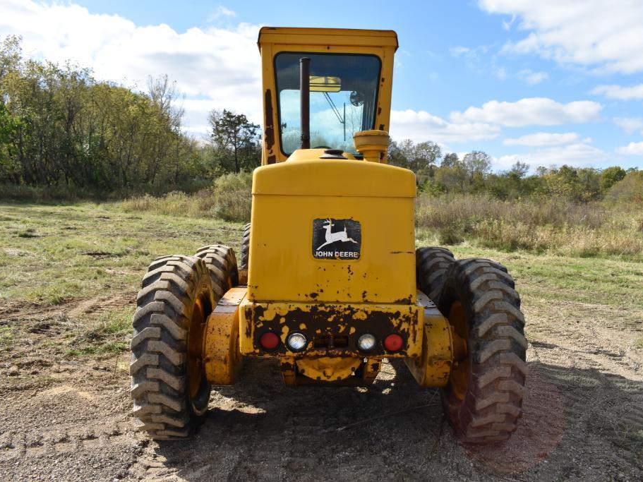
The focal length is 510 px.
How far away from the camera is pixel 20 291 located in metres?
6.78

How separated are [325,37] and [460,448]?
3.48 metres

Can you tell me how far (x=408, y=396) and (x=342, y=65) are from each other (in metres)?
2.92

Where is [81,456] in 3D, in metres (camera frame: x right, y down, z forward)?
(-1.46, 1.32, 3.12)

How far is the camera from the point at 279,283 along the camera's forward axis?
2.97 meters

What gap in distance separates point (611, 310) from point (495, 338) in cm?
544

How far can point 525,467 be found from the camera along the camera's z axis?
3.15 meters

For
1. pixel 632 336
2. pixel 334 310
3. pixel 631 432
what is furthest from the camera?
pixel 632 336

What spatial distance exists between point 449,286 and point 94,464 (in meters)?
2.61

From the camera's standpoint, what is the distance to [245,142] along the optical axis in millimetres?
43556

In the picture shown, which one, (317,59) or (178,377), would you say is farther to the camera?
(317,59)

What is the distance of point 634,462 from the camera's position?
327 cm

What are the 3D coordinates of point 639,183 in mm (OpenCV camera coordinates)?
(19306, -3511, 30792)

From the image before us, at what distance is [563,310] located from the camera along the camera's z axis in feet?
24.2

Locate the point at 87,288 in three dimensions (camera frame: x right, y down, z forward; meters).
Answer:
(-3.34, 0.68, 7.32)

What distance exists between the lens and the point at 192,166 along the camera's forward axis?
41.4 m

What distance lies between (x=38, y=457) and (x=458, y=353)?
2724 mm

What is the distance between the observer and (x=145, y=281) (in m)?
3.40

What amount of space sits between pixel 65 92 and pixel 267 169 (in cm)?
3463

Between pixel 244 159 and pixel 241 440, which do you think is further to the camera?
pixel 244 159

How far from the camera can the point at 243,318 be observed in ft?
9.63

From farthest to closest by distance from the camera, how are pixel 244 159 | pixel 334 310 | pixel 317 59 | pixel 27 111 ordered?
1. pixel 244 159
2. pixel 27 111
3. pixel 317 59
4. pixel 334 310
